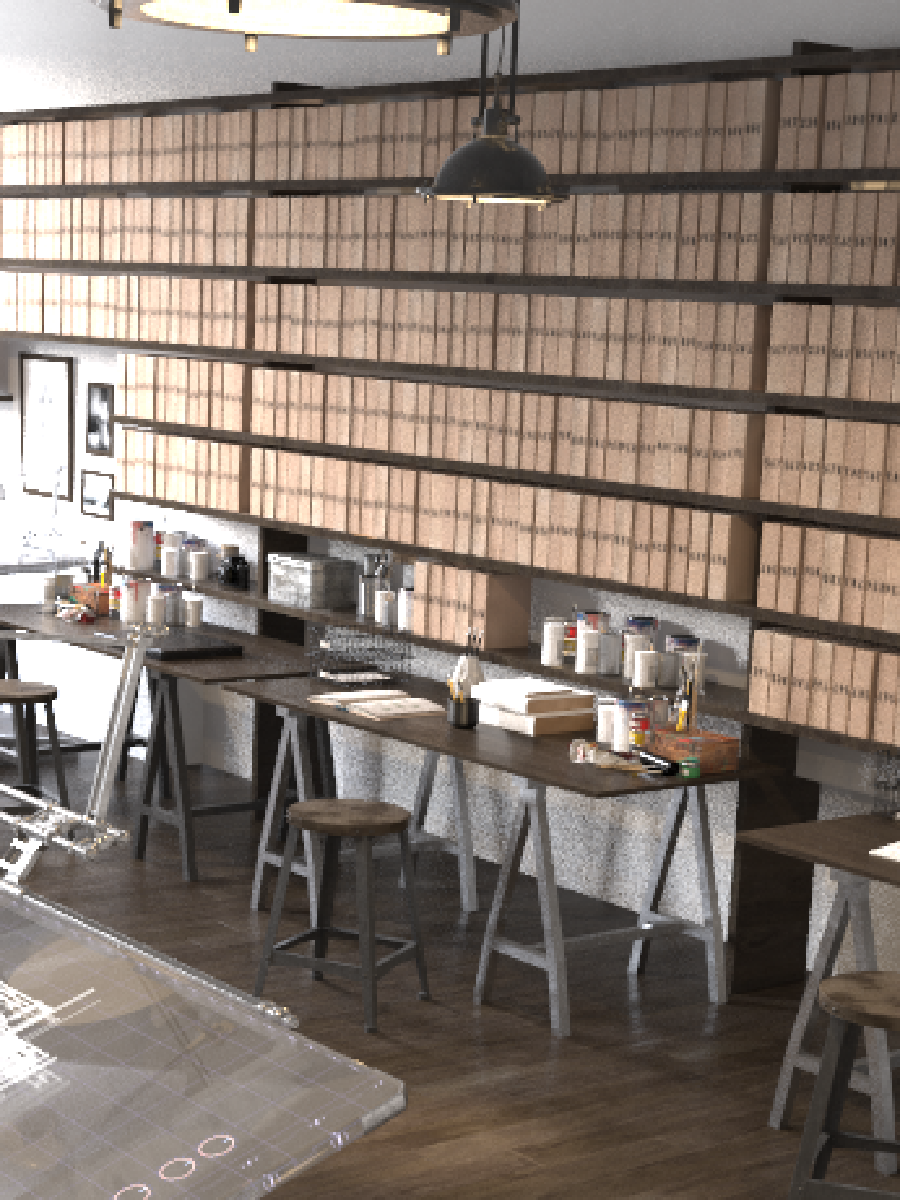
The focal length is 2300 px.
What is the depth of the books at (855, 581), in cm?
579.9
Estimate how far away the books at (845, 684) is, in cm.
586.6
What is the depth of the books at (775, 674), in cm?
602.6
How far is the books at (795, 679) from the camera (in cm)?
596.8
